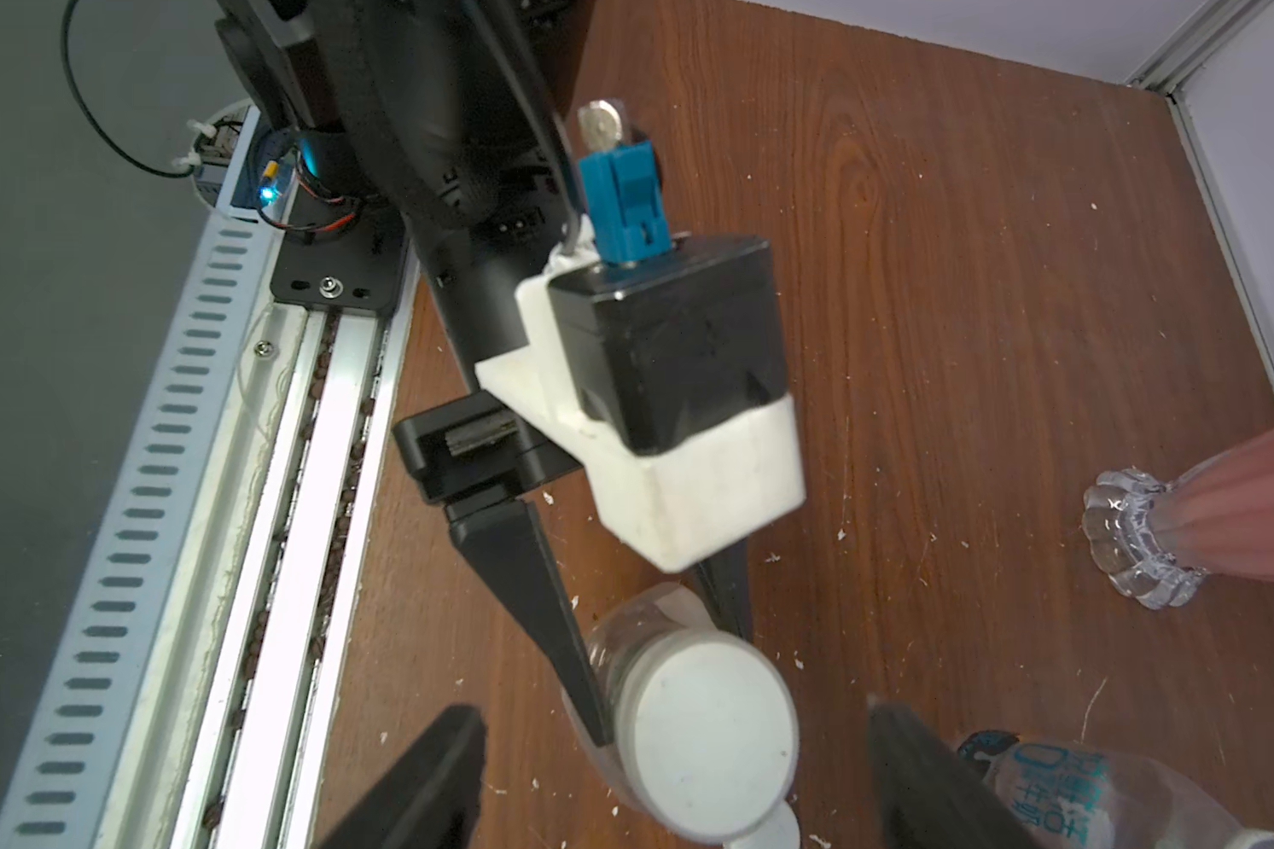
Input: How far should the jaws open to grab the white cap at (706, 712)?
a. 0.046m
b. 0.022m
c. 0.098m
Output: a
